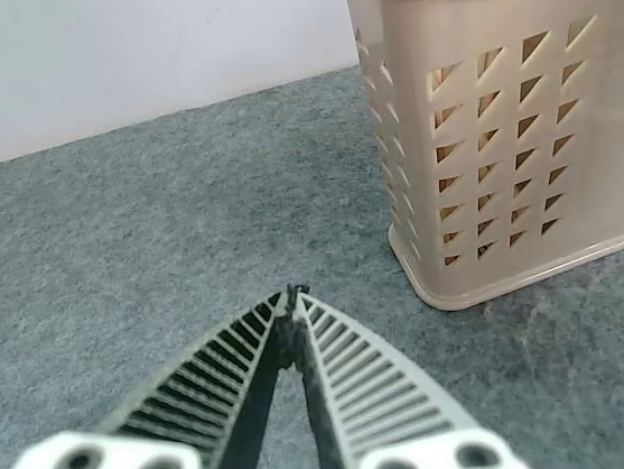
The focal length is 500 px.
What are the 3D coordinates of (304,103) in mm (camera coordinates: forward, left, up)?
(425, 7, 110)

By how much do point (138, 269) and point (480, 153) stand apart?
0.230 meters

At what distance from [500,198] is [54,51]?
1.285ft

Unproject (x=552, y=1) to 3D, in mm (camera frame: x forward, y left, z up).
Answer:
(153, -73, 71)

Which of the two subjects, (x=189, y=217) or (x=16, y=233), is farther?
(x=16, y=233)

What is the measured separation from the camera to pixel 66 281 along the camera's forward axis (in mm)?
336

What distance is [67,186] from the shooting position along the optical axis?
0.419 meters

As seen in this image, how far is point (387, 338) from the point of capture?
0.249 meters

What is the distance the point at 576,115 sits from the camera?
18.8cm

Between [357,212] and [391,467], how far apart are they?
9.78 inches

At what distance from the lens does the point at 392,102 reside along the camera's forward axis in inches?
7.35

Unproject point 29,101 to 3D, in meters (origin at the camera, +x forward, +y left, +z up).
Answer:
(0.452, 0.254, 0.120)

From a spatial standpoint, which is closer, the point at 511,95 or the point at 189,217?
the point at 511,95

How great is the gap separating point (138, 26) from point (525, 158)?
348 mm

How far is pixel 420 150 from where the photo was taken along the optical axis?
0.610ft

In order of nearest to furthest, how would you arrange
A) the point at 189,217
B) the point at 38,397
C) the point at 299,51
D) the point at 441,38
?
the point at 441,38
the point at 38,397
the point at 189,217
the point at 299,51

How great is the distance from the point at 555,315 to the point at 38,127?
1.498 feet

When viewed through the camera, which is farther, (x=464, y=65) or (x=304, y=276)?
(x=304, y=276)

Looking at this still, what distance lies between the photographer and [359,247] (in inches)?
11.64

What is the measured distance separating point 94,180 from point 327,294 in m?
0.248

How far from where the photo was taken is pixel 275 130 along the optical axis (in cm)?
40.6

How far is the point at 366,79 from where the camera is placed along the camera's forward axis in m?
0.211

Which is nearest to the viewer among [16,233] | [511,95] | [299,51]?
[511,95]
